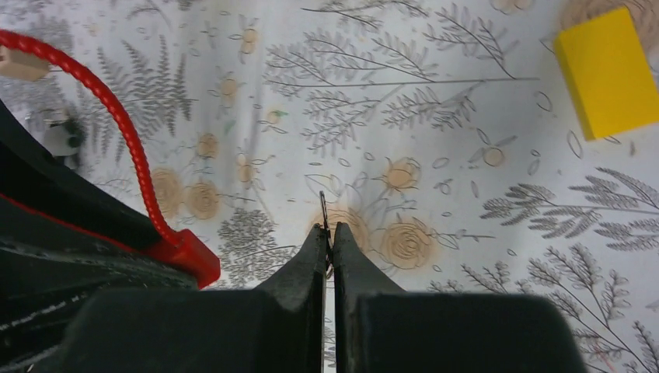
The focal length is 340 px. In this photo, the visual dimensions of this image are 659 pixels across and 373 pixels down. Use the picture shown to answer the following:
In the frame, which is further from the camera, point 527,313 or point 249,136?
point 249,136

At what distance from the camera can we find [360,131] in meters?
0.195

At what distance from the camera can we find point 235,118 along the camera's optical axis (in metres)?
0.228

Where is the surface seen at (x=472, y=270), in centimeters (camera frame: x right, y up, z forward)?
(7.3, -4.1, 17.4)

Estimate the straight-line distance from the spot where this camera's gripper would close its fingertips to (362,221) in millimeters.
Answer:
50

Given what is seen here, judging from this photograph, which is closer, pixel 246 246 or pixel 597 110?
pixel 597 110

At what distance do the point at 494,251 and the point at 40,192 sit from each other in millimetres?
209

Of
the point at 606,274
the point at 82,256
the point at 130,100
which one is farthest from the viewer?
the point at 130,100

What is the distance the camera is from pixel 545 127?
0.159m

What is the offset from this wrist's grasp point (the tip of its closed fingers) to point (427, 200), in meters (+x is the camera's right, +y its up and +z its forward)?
(0.052, 0.013, 0.032)

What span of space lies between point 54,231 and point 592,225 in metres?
0.226

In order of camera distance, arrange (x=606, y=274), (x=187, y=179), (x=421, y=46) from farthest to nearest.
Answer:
(x=187, y=179)
(x=421, y=46)
(x=606, y=274)

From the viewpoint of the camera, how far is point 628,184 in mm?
148

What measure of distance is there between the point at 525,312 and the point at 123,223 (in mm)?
177

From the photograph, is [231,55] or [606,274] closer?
[606,274]

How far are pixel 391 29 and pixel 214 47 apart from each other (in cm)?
12.4

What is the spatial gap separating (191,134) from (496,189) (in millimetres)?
204

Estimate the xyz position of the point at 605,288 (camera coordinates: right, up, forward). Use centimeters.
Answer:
(12.5, -4.5, 15.2)

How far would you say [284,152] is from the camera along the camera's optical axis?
0.214 m

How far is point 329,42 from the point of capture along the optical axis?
201 millimetres

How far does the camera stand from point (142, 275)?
0.487 ft

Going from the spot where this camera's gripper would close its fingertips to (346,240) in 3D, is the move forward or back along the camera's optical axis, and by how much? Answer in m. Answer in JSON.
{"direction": "back", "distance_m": 0.028}

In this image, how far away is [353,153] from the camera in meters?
0.197

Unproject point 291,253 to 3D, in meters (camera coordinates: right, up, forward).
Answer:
(-0.026, -0.040, 0.215)

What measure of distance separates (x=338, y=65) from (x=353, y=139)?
1.77 inches

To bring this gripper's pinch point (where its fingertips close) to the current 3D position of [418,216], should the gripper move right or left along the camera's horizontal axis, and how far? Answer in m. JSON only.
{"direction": "right", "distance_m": 0.048}

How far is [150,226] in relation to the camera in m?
0.170
